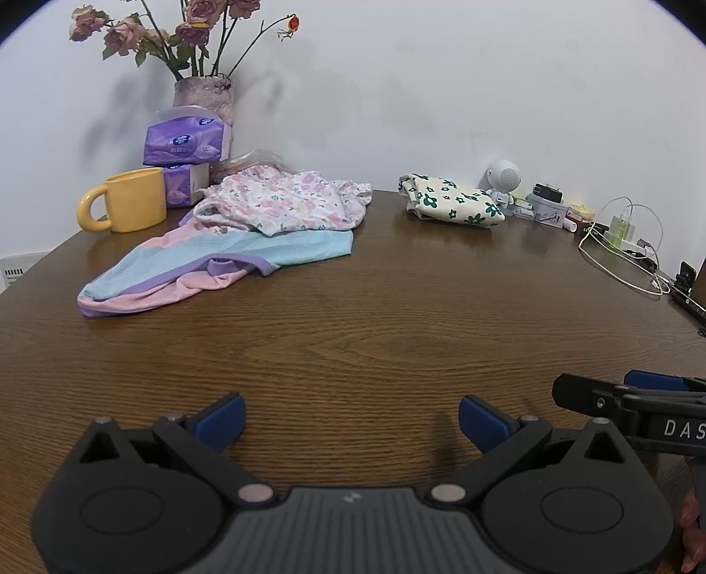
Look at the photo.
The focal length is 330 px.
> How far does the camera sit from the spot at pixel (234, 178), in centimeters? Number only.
41.1
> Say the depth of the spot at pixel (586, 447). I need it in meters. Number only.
0.066
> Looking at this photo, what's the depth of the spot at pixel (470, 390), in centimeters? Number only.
18.8
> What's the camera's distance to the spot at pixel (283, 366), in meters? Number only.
0.189
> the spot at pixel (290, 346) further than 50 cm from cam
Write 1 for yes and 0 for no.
0
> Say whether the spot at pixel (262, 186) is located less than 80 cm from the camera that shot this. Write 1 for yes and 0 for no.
1
